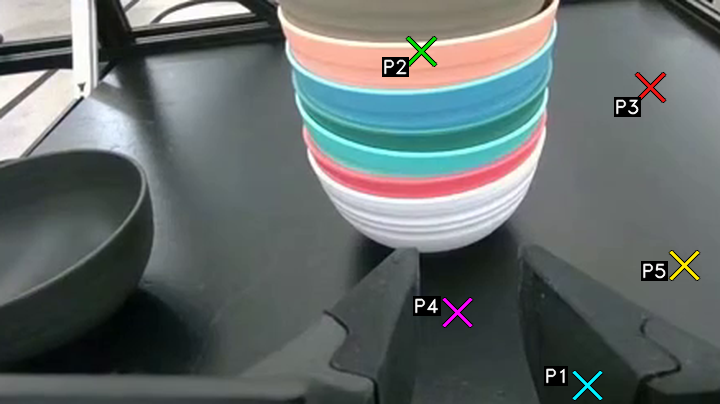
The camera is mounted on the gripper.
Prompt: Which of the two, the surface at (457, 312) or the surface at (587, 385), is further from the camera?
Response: The surface at (457, 312).

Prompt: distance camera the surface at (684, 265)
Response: 0.318 meters.

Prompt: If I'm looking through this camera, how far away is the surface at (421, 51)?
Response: 0.224 meters.

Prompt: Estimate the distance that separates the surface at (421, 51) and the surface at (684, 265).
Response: 0.228 meters.

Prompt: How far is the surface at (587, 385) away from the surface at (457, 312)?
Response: 0.258 meters.

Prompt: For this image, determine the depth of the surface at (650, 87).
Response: 0.499 meters.

